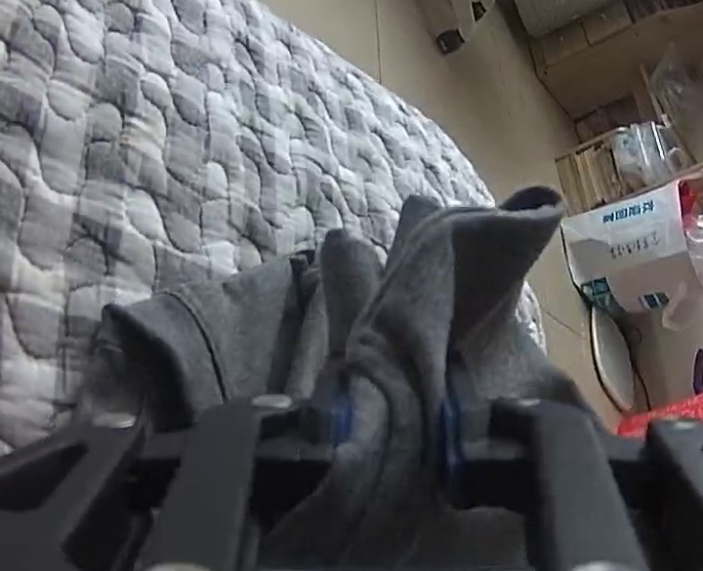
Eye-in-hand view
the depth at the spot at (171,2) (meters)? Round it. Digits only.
0.24
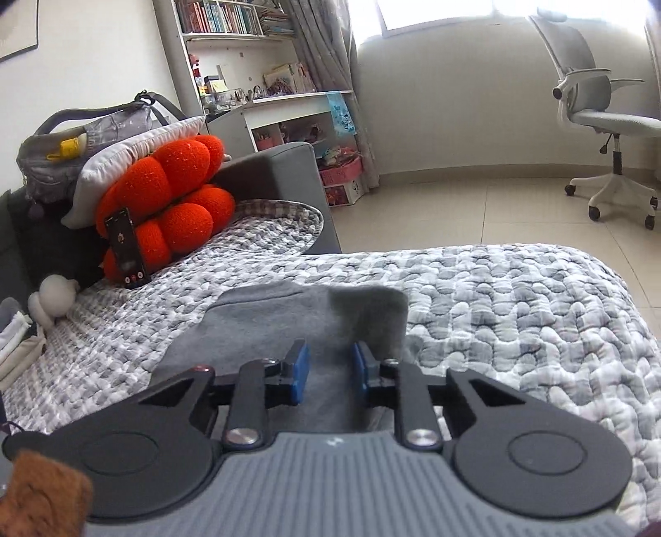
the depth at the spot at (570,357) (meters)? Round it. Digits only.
0.14
